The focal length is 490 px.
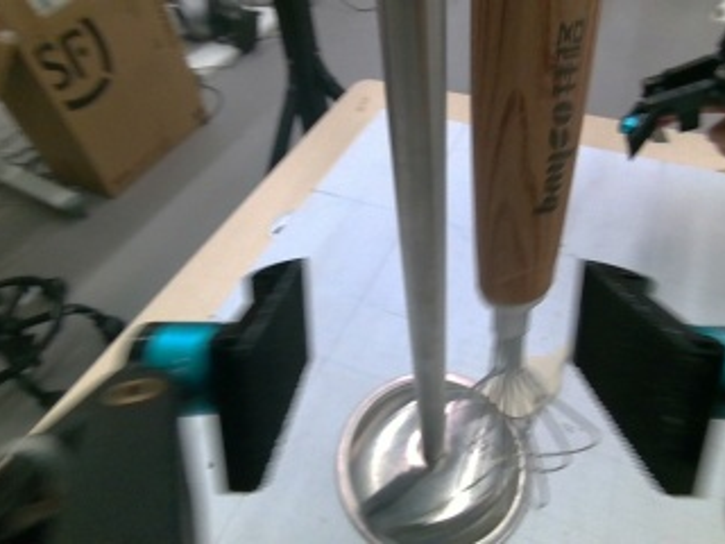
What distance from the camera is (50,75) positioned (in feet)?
4.518

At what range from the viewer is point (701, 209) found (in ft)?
1.679

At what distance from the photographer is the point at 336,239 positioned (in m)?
0.541

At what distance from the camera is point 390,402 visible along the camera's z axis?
0.402 metres

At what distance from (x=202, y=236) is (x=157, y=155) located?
1.573ft

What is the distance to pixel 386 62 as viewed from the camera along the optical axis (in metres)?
0.138

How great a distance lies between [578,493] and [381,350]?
0.630ft

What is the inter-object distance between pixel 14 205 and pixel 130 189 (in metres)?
0.383

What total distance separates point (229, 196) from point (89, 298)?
506 mm

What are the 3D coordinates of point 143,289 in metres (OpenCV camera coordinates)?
(-0.600, 0.047, 1.389)

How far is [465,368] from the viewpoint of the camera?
0.421m

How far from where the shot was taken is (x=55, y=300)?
1270mm

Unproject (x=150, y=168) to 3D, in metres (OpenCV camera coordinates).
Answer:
(-0.739, -0.362, 1.763)

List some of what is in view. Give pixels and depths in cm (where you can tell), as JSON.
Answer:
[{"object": "pole", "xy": [420, 205], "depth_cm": 17.2}, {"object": "whisk handle", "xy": [531, 146]}]

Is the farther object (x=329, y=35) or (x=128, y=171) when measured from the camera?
(x=329, y=35)

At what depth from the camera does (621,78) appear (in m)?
1.776

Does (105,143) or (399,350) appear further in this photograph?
(105,143)

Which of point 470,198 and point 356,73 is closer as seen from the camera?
point 470,198
